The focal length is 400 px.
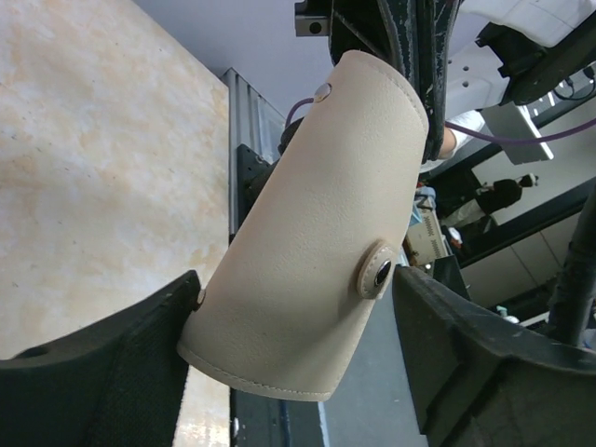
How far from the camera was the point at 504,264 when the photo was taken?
14.741ft

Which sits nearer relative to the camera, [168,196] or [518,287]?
[168,196]

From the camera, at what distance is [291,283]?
0.114 meters

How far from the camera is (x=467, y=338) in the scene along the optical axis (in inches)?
3.37

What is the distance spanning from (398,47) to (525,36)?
382mm

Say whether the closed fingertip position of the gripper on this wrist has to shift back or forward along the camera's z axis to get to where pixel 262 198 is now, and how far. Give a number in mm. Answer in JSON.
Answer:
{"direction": "back", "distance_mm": 24}

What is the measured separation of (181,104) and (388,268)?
1.545 feet

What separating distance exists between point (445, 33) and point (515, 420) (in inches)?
5.27

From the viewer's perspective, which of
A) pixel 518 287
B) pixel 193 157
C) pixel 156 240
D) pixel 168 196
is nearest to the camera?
pixel 156 240

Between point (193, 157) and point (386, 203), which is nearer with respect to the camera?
point (386, 203)

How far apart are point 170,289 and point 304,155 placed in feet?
0.183

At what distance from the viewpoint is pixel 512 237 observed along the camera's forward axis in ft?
14.204

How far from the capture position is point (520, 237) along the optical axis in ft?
14.069

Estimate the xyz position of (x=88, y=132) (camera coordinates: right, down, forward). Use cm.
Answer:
(-19.1, -8.3, 36.7)

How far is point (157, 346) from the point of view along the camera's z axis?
0.096m

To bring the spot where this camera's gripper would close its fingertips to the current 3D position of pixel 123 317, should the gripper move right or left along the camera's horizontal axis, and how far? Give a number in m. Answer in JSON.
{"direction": "left", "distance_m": 0.043}

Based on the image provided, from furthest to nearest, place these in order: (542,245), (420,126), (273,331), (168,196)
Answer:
(542,245), (168,196), (420,126), (273,331)

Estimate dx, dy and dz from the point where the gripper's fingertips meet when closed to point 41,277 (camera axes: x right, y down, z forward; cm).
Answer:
(-17.2, 1.6, 11.7)

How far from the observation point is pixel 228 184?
0.520 metres

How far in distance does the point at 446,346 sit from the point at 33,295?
262mm

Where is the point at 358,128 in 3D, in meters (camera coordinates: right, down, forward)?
(0.018, -0.029, 0.122)

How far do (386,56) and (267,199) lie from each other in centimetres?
8.3

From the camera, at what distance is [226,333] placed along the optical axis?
0.110 m

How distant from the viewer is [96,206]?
33.3 cm

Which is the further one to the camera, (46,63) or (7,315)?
(46,63)

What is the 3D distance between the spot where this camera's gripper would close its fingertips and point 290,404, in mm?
287

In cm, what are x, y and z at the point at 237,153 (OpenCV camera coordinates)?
(-8.7, -10.0, 57.6)
